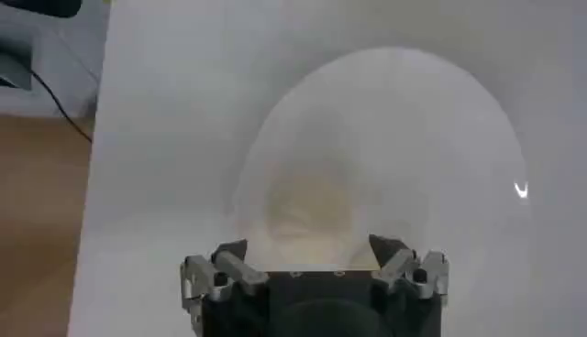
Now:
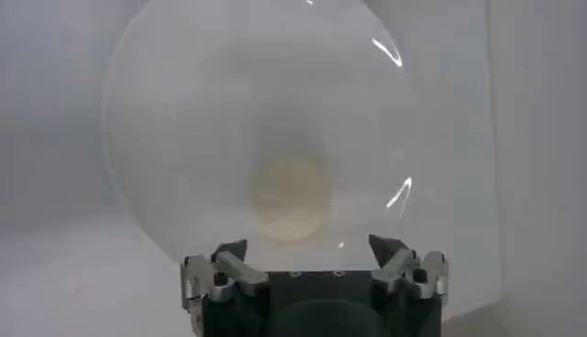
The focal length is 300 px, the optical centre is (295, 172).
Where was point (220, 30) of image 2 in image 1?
[352, 112]
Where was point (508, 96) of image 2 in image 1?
out of view
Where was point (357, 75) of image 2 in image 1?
[468, 171]
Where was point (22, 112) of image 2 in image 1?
[171, 163]
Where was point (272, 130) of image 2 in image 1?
[378, 213]
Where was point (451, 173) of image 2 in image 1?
[542, 284]
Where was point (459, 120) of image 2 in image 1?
[562, 230]
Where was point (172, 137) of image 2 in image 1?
[288, 206]
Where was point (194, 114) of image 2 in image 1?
[312, 188]
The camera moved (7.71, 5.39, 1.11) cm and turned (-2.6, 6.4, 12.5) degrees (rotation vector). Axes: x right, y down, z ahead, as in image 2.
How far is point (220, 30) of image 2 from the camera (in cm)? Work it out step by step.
In image 1: (352, 112)
Lens distortion: small
Corrected for the turn = (352, 112) rotated by (2.6, -6.4, -12.5) degrees = (303, 91)
Shift in x = 303 - 220 = 83 px
Pixels from centre = 303 - 295 = 8 px
Depth = (focal length * move right - pixels from centre * move ahead) / shift = (300 * 7.71 - 8 * 1.11) / 83 = (2313 - 8.88) / 83 = 2304.12 / 83 = 27.8 cm
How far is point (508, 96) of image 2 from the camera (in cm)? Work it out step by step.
In image 1: out of view, so can't triangulate
Depth ≈ 39.6 cm
